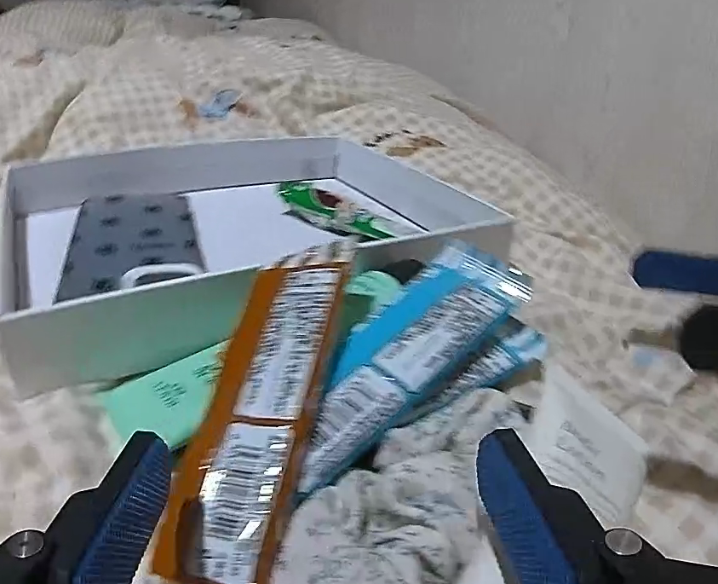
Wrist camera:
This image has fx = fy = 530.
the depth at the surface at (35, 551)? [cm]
6.1
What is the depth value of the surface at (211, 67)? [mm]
478
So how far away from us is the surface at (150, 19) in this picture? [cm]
82.2
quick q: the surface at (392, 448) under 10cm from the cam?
no
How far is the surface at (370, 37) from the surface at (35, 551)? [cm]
117.8
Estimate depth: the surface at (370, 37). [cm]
107.0
